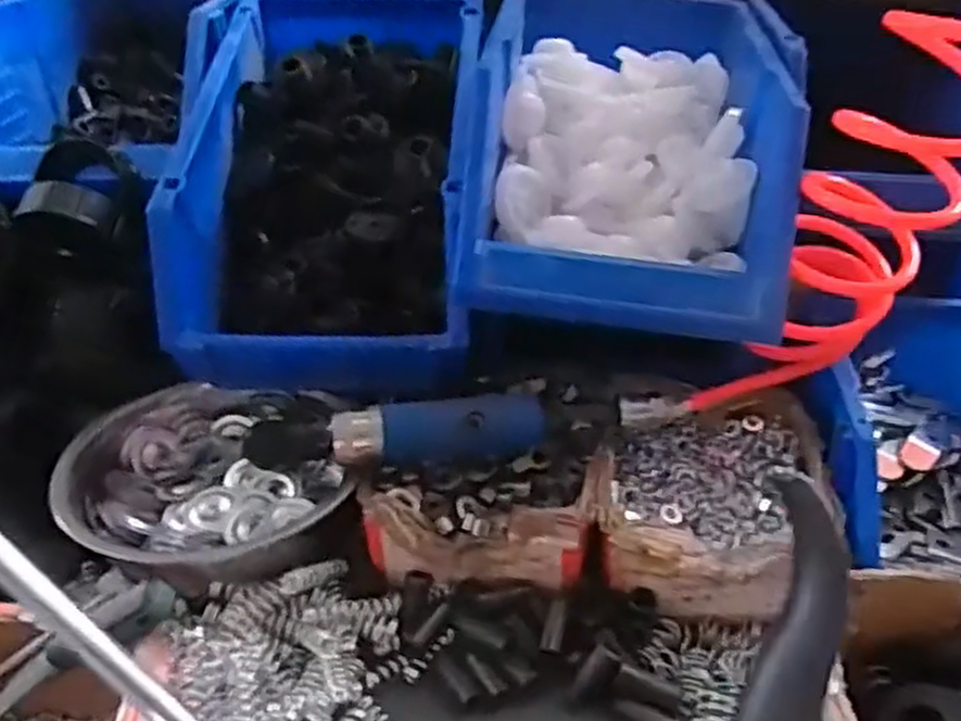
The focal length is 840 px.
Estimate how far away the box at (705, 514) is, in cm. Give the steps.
Edges: (576, 515), (816, 429)
Physical size parallel to the image plane ~ 16.1 cm
Apparent size = sqrt((816 - 576)**2 + (515 - 429)**2) = 255 px
Distance = focal length * physical size / apparent size = 840 * 16.1 / 255 = 53.0 cm
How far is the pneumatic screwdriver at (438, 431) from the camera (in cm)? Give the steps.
Edges: (242, 454), (691, 408)
Physical size parallel to the image plane ~ 27.7 cm
Apparent size = sqrt((691 - 242)**2 + (454 - 408)**2) = 451 px
Distance = focal length * physical size / apparent size = 840 * 27.7 / 451 = 51.6 cm
